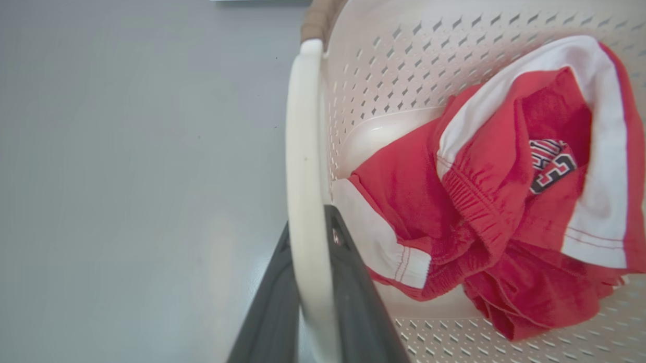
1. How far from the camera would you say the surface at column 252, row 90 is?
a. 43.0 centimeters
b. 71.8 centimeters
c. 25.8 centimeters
a. 43.0 centimeters
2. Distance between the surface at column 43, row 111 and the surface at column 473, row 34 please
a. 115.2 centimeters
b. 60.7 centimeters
b. 60.7 centimeters
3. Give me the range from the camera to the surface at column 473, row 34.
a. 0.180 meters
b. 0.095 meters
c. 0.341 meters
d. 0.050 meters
a. 0.180 meters
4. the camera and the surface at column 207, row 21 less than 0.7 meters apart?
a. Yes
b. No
a. Yes
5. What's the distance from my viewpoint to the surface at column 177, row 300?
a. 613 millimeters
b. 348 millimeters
b. 348 millimeters
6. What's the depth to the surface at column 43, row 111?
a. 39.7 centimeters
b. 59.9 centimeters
a. 39.7 centimeters
